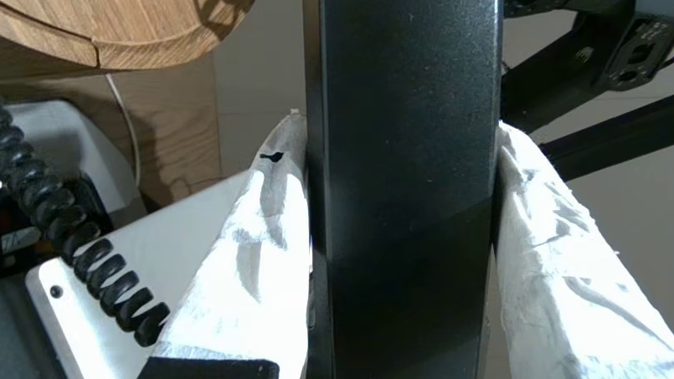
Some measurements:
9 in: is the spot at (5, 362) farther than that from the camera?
Yes.

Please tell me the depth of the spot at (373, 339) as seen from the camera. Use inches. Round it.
Approximately 5 in.

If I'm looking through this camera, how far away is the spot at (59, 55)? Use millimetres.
Approximately 294 mm.

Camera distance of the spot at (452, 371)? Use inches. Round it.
Approximately 5 in.

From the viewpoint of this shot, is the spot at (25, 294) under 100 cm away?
Yes.

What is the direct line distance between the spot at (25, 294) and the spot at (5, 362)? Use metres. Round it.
Approximately 0.05 m.

